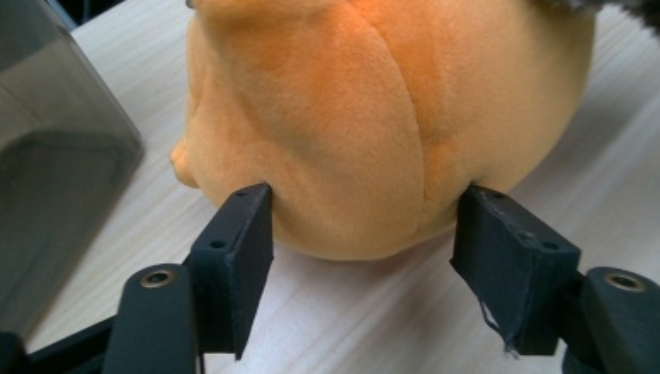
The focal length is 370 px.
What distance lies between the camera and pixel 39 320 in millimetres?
168

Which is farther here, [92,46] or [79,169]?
[92,46]

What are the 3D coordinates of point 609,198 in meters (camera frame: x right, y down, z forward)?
(0.111, 0.004, 0.144)

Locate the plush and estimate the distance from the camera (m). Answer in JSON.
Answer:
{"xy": [381, 109], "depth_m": 0.095}

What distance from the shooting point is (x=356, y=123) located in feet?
0.32

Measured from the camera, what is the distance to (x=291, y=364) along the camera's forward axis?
13.4 cm

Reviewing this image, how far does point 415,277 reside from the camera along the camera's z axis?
0.14 meters

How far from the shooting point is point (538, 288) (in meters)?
0.07

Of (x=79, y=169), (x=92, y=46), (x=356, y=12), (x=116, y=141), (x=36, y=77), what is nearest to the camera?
(x=356, y=12)

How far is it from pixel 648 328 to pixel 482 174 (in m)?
0.05

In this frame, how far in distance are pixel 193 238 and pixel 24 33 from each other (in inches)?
4.21

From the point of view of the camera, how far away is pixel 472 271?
91 millimetres

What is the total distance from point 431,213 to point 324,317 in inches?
2.76

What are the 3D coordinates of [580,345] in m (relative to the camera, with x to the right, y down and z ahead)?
(0.044, 0.028, 0.063)

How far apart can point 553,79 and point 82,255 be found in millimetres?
216

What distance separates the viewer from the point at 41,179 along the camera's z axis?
16.3 cm

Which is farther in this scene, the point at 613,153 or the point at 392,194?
the point at 613,153

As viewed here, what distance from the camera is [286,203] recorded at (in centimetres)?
10.0
